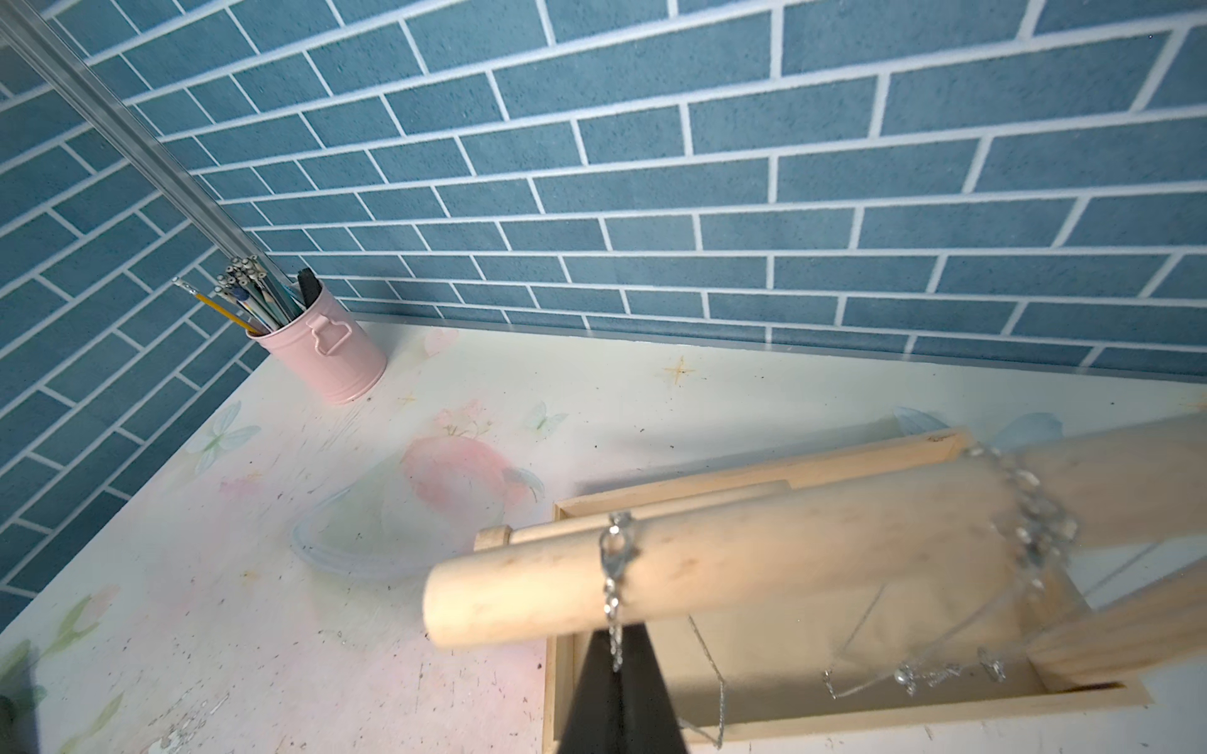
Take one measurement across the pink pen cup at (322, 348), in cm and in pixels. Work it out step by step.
Actual size ≈ 8.8 cm
Opposite edges: (296, 373), (353, 320)
Apparent size = √((353 − 296)² + (373 − 320)²) = 78 px
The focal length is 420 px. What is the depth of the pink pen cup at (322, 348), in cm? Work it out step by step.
Depth = focal length × actual size ÷ apparent size = 420 × 8.8 ÷ 78 = 47.4 cm
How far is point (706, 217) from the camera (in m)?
0.37
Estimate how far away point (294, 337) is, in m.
0.47
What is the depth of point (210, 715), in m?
0.35
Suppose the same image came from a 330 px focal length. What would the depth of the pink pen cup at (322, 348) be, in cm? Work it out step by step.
Depth = focal length × actual size ÷ apparent size = 330 × 8.8 ÷ 78 = 37.2 cm
